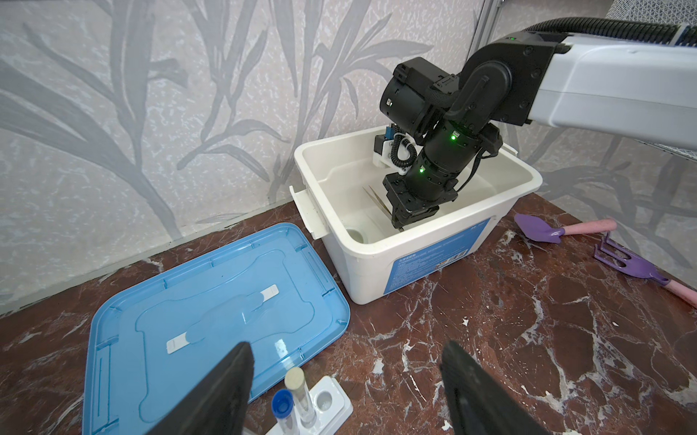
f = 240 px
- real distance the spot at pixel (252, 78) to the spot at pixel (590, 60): 44.1 centimeters
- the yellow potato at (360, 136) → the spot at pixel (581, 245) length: no yellow potato in this image
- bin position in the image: (362, 271)
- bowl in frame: no
